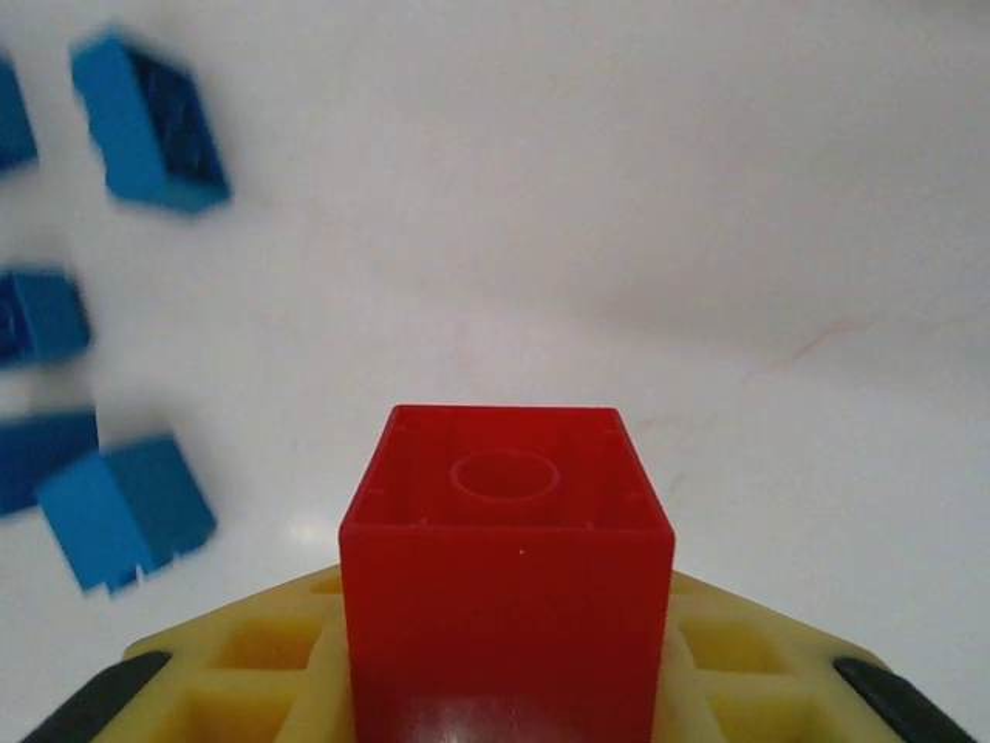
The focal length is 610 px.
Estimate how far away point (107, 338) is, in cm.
22.1
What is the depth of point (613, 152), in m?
0.175
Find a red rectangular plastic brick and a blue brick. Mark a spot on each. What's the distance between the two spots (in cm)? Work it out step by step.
Red rectangular plastic brick: at (506, 534), depth ~ 5.3 cm
Blue brick: at (126, 510), depth ~ 18.8 cm
Gap across the image ~ 11.9 cm
Depth gap = 18.8 - 5.3 = 13.5 cm
Straight-line distance = sqrt(gap across the image**2 + depth gap**2) = sqrt(11.9**2 + 13.5**2) = 18.0 cm
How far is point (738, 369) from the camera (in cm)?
17.2
